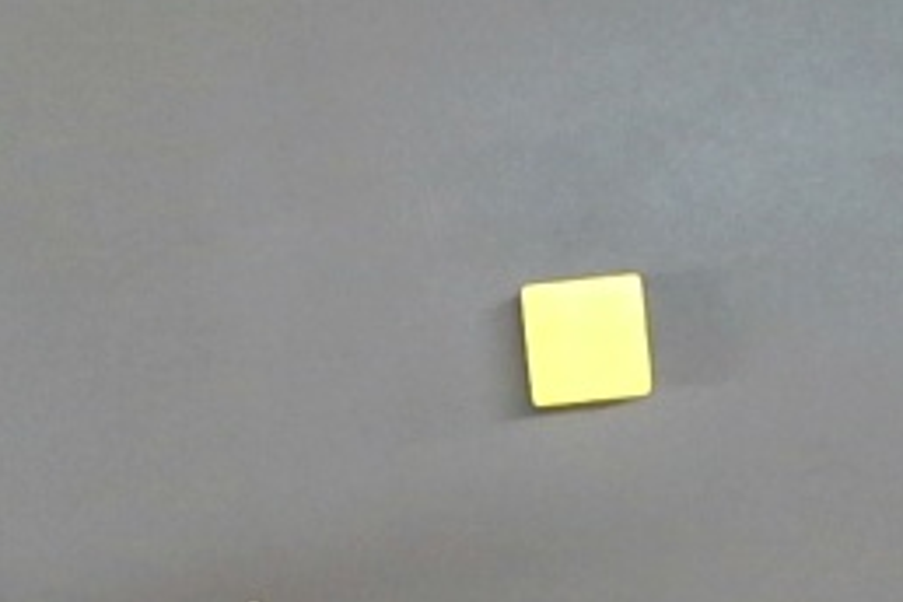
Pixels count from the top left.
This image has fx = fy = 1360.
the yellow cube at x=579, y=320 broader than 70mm No.
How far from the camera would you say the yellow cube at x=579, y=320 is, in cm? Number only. 55.6
